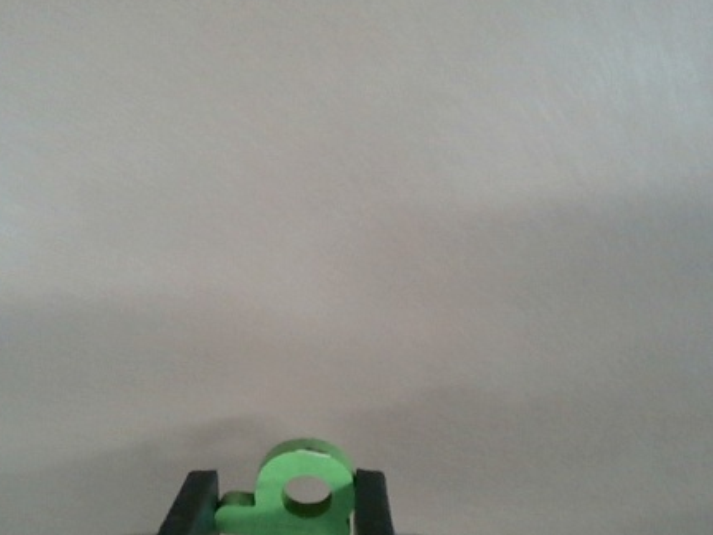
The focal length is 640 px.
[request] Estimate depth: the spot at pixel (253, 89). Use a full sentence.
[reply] The spot at pixel (253, 89) lies at roughly 196 mm from the camera.
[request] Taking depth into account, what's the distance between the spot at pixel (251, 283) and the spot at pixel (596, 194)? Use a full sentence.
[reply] The actual distance between the spot at pixel (251, 283) and the spot at pixel (596, 194) is close to 112 mm.
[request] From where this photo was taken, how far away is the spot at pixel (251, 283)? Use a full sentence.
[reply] The depth of the spot at pixel (251, 283) is 202 mm.
